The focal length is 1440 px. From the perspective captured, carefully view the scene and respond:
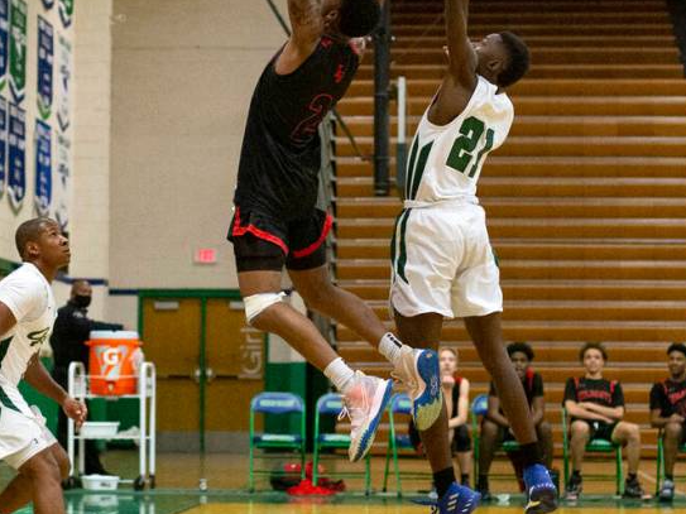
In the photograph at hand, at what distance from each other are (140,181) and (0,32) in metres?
4.78

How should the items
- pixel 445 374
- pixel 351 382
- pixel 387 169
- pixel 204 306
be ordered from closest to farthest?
1. pixel 351 382
2. pixel 445 374
3. pixel 387 169
4. pixel 204 306

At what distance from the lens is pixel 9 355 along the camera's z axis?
19.9 ft

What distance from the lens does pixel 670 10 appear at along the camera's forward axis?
69.5 feet

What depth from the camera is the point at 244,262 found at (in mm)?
5694

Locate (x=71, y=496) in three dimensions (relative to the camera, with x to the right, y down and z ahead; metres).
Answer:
(-2.26, 2.00, 12.14)

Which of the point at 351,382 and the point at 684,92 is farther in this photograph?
the point at 684,92

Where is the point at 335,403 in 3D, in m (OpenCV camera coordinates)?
(-0.07, 1.33, 13.12)

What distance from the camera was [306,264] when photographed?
598 centimetres

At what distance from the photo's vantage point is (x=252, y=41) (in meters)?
19.9

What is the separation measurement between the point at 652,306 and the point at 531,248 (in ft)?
5.44

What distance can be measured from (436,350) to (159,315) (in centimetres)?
1409

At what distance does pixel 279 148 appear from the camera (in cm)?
578

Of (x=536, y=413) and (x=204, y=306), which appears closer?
(x=536, y=413)

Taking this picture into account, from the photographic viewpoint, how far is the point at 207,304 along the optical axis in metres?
19.8

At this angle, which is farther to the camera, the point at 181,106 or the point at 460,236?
the point at 181,106

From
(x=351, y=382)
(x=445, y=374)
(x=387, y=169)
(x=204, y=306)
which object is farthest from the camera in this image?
(x=204, y=306)

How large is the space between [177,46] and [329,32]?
14.7 m

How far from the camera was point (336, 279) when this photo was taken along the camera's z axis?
1812 centimetres

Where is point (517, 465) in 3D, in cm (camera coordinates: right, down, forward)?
(143, 171, 1189)

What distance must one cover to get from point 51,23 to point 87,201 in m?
2.44

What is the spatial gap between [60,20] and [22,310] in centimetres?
1266

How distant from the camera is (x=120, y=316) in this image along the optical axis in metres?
19.7
